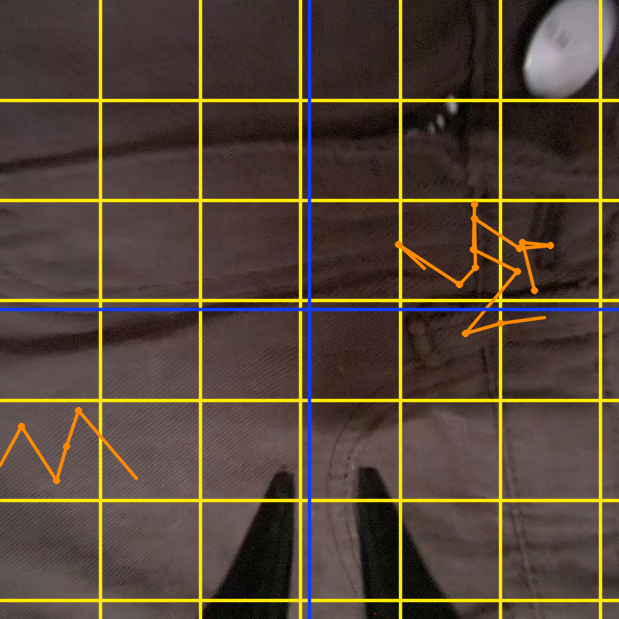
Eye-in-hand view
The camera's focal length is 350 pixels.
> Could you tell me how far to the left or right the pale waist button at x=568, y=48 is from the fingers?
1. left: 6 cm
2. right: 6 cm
2.
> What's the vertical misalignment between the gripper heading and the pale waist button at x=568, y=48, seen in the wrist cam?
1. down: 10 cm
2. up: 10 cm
2.
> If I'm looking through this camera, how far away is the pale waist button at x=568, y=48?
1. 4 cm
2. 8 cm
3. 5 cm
2.
